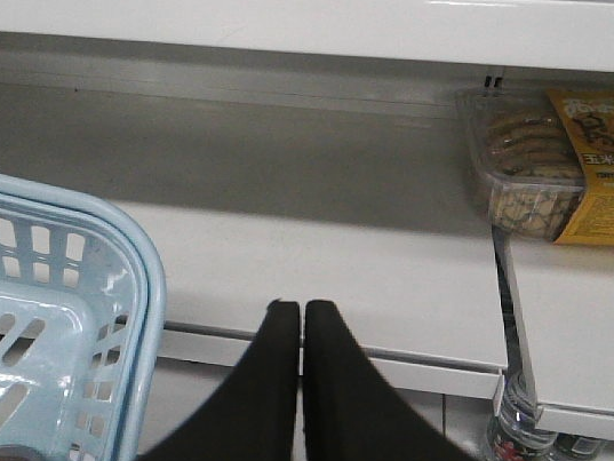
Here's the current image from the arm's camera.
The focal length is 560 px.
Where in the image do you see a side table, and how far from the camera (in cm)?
not visible
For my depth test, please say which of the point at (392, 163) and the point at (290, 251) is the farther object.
point at (392, 163)
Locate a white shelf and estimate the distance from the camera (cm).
(315, 232), 55 centimetres
